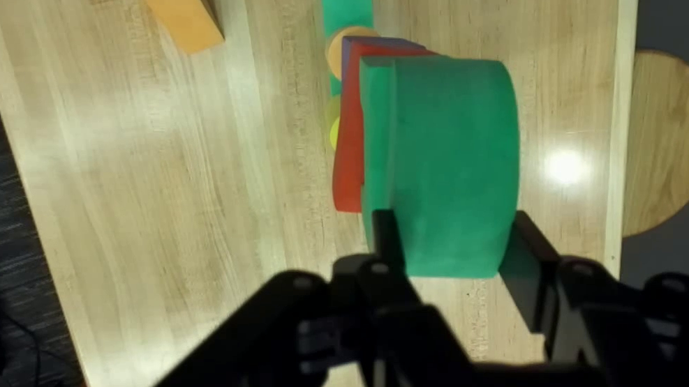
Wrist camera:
the point at column 54, row 19 depth: 46.2 centimetres
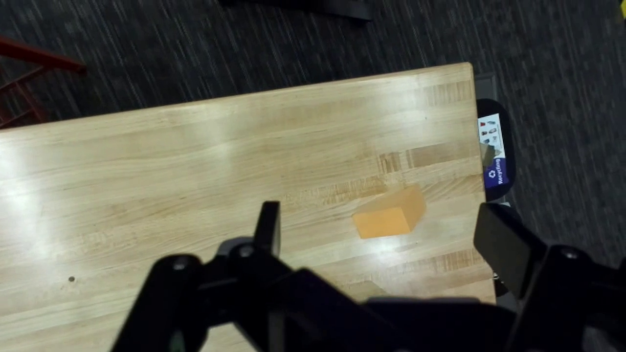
the point at column 510, row 19 depth: 155.2 centimetres
